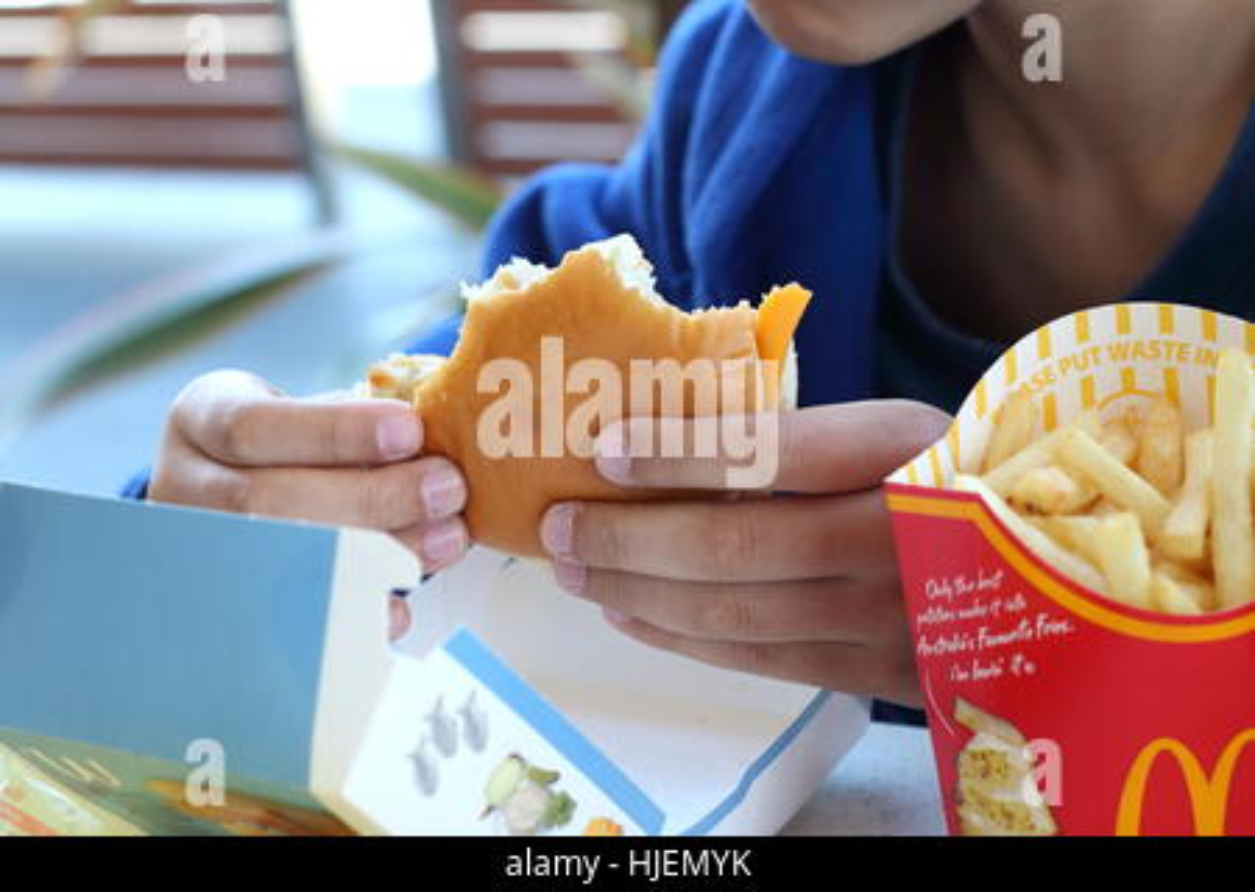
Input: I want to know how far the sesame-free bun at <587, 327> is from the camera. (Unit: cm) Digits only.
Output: 58.4
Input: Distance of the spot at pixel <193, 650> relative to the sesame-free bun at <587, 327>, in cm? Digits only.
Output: 12.9
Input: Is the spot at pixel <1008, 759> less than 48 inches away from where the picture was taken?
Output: yes
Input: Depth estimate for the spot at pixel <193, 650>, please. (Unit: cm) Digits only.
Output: 50.9
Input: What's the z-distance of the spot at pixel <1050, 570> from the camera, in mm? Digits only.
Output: 511
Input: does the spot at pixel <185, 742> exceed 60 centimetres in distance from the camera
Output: no
